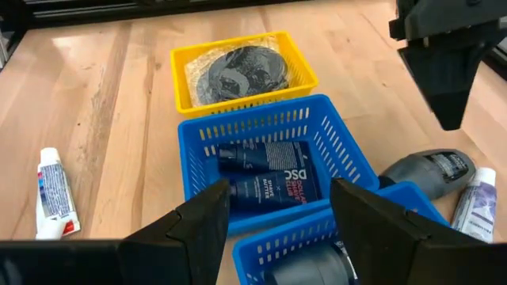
would 0.38 m of forward travel leave the gripper short of the blue tray at pixel (302, 119)
Answer yes or no.
no
would 0.2 m of forward travel leave the gripper short of the tube at pixel (55, 210)
Answer yes or no.
no
would 0.2 m of forward travel leave the gripper short of the bottle at pixel (439, 169)
Answer yes or no.
no
Should the hand be moved left or right to match up with the blue tray at pixel (302, 119)?
right
From the wrist camera, does the bottle at pixel (439, 169) show up left or right of the gripper?
right
Before grasping, in my camera's picture, do I need to go up or down to point straight at the tube at pixel (55, 210)?
down
What direction, left or right, puts the gripper in line with the tube at pixel (55, 210)?
left
